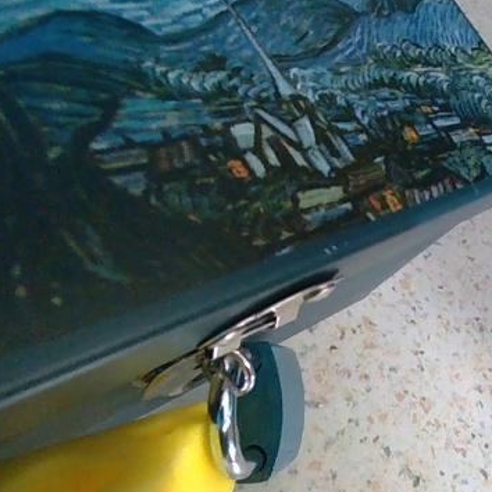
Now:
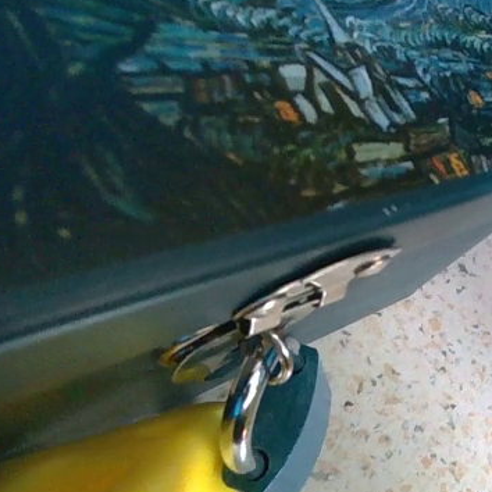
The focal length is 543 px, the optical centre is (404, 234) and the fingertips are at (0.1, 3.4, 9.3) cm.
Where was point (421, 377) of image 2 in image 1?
[394, 328]
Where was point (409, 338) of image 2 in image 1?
[383, 295]
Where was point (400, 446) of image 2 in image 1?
[378, 383]
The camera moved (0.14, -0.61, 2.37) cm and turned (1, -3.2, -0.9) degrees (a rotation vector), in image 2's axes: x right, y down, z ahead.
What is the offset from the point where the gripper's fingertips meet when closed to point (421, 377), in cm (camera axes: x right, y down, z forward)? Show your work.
Same point in image 1: (394, 328)
Lens distortion: small
With the camera's turn undone = (394, 328) rotated by (-1, 3.2, 0.9) degrees = (423, 338)
Parallax in y = 338 − 377 = -39 px
Pixels from centre = 338 − 234 = 104 px
Depth = (focal length × move down − pixels from centre × move ahead) ÷ parallax = (543 × (-0.61) − 104 × 2.37) ÷ (-39) = (-331.23 − 246.48) ÷ (-39) = -577.71 ÷ (-39) = 14.8 cm
Right of the camera = (x − centre x) × depth ÷ focal length = (421 − 404) × 14.8 ÷ 543 = 0.5 cm
Down from the camera = (y − centre y) × depth ÷ focal length = (377 − 234) × 14.8 ÷ 543 = 3.9 cm
From the fingertips = (right, down, depth) − fingertips = (0.5, 3.9, 14.8) − (0.1, 3.4, 9.3) = (0.4, 0.5, 5.5) cm
Between the fingers? no
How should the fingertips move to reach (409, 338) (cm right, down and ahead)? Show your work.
Same point in image 1: (383, 295)
Lens distortion: small
With the camera's turn undone = (383, 295) rotated by (-1, 3.2, 0.9) degrees = (412, 304)
Parallax in y = 304 − 338 = -34 px
Pixels from centre = 304 − 234 = 70 px
Depth = (focal length × move down − pixels from centre × move ahead) ÷ parallax = (543 × (-0.61) − 70 × 2.37) ÷ (-34) = (-331.23 − 165.9) ÷ (-34) = -497.13 ÷ (-34) = 14.6 cm
Right of the camera = (x − centre x) × depth ÷ focal length = (409 − 404) × 14.6 ÷ 543 = 0.1 cm
Down from the camera = (y − centre y) × depth ÷ focal length = (338 − 234) × 14.6 ÷ 543 = 2.8 cm
From the fingertips = (right, down, depth) − fingertips = (0.1, 2.8, 14.6) − (0.1, 3.4, 9.3) = (0.0, -0.6, 5.3) cm
Between the fingers? no
